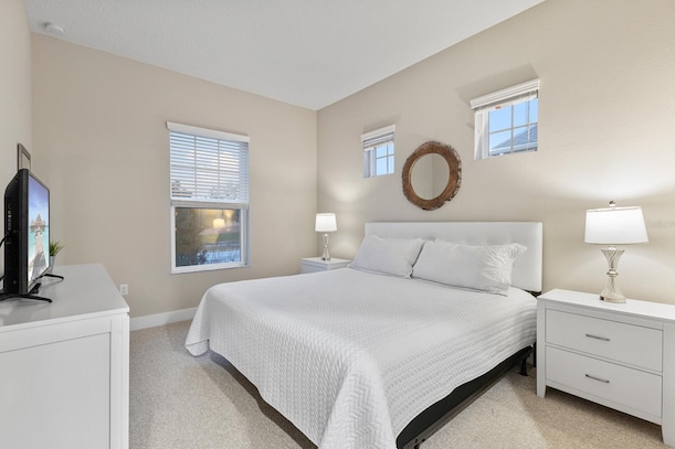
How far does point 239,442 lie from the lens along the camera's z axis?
168 cm

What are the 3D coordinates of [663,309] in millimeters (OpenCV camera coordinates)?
(1842, 482, 1859)

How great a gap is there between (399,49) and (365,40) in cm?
38

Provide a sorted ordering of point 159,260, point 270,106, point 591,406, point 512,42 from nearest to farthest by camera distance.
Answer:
point 591,406 → point 512,42 → point 159,260 → point 270,106

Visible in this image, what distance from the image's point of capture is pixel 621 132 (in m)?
2.22

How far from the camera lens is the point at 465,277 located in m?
2.47

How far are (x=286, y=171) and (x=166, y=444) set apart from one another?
11.3 feet

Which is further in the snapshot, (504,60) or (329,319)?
(504,60)

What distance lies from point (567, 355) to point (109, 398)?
2.44 meters

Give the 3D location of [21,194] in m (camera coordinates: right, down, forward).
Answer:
(-1.20, -0.11, 1.20)

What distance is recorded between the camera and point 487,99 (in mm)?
2847

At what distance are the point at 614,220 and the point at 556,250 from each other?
62 centimetres

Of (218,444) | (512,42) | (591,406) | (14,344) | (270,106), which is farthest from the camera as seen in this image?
(270,106)

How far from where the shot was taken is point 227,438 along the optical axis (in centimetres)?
171

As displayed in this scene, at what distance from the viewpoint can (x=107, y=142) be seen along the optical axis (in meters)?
3.17

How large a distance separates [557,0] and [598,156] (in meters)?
1.23

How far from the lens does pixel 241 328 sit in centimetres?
202

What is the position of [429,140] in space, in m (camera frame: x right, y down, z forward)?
(0.95, -0.87, 3.38)

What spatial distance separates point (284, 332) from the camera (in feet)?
5.53

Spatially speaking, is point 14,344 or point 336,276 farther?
point 336,276

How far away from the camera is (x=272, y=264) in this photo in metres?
4.37

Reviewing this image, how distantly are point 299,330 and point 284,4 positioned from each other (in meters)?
2.40

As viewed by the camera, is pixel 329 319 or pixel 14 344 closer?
pixel 14 344
